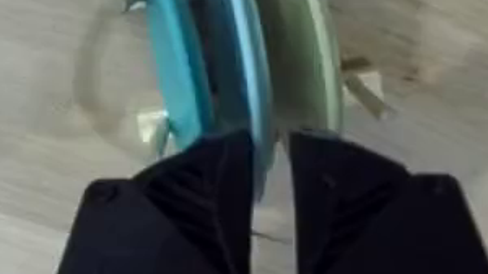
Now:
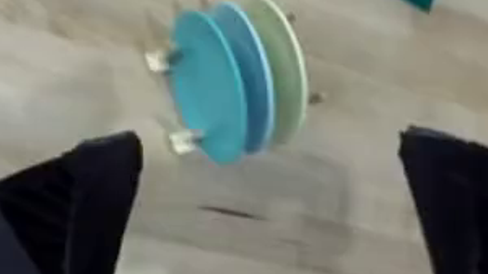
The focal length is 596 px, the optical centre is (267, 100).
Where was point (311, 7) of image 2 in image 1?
out of view
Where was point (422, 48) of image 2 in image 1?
out of view
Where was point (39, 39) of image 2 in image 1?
out of view
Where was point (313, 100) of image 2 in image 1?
[388, 77]
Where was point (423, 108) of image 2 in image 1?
out of view
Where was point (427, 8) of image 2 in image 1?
out of view
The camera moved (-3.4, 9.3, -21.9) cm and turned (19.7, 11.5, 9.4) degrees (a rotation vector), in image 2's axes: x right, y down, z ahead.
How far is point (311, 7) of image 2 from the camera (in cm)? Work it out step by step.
Match in image 1: out of view, so can't triangulate
Depth by eye ≈ 54.9 cm
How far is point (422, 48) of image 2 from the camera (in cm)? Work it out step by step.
Match in image 1: out of view, so can't triangulate
Depth by eye ≈ 58.0 cm
